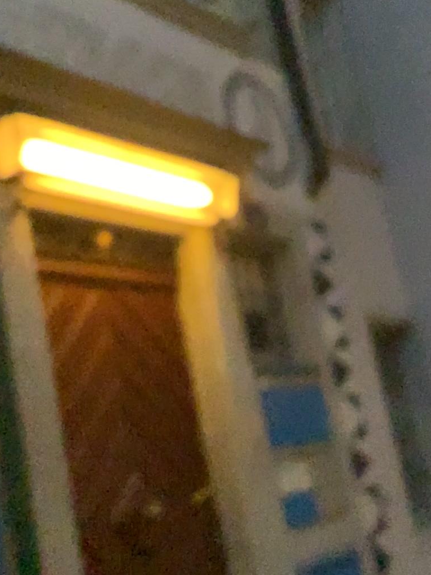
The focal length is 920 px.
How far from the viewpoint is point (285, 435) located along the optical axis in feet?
15.7

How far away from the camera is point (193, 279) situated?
4.55 meters

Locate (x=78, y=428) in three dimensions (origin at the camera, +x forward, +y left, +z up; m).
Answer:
(3.87, 0.57, -0.59)

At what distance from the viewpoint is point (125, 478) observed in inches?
157

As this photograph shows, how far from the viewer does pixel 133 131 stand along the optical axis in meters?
4.22

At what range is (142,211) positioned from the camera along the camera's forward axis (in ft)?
14.0

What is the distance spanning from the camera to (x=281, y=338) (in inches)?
195

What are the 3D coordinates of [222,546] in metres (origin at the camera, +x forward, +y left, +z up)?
(4.27, -0.03, -1.21)

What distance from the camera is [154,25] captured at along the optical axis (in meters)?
4.87

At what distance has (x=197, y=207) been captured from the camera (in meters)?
4.63

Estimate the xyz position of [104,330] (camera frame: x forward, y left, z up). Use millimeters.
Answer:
(4146, 498, -193)

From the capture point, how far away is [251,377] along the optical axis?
15.2 feet
